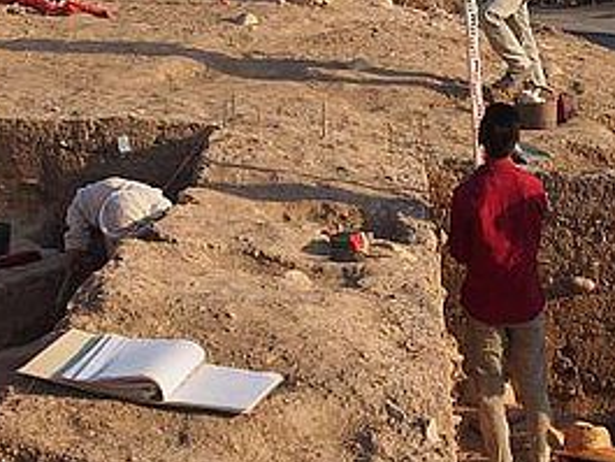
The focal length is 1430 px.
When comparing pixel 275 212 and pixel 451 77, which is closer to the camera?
pixel 275 212

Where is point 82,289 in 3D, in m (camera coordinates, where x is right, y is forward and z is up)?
(-0.79, 5.17, -0.21)

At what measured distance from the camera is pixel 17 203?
335 inches

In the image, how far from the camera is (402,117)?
868 cm

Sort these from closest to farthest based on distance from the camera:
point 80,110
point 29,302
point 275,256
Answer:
point 275,256 < point 29,302 < point 80,110

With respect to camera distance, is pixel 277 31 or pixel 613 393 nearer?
pixel 613 393

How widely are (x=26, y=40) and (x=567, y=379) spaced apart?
5240 mm

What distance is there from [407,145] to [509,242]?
2.51 m

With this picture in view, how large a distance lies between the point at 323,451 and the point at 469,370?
192 centimetres

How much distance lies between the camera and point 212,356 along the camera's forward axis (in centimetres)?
461

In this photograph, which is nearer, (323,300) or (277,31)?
(323,300)

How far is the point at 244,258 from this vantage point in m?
5.81

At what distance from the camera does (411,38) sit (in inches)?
422

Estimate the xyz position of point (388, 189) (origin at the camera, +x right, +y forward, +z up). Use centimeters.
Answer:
(40, 706, 21)

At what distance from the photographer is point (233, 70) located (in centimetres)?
990

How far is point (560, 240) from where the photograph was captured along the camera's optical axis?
7467mm

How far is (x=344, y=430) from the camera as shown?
165 inches

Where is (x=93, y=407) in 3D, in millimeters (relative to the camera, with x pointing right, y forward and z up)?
(-603, 4129, -501)

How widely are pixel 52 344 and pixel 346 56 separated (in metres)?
5.97

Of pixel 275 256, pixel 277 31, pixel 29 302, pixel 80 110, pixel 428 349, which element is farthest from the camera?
pixel 277 31

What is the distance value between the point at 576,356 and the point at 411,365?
3121mm

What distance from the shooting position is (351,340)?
478 cm

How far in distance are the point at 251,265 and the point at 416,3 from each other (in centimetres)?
1032
